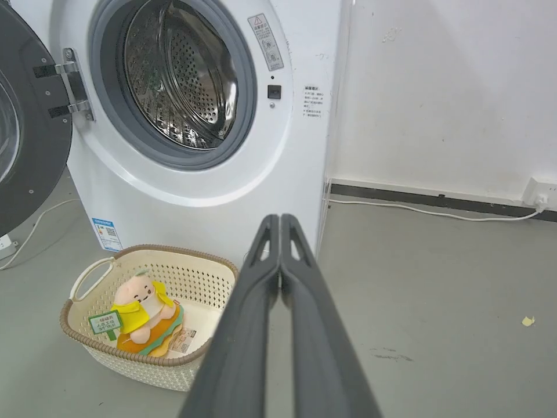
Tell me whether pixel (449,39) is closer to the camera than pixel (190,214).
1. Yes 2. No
2
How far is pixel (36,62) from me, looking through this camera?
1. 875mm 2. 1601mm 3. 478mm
3
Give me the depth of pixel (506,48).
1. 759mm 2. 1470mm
1
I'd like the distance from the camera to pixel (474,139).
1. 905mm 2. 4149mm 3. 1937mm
1
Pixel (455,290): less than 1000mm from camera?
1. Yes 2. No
1
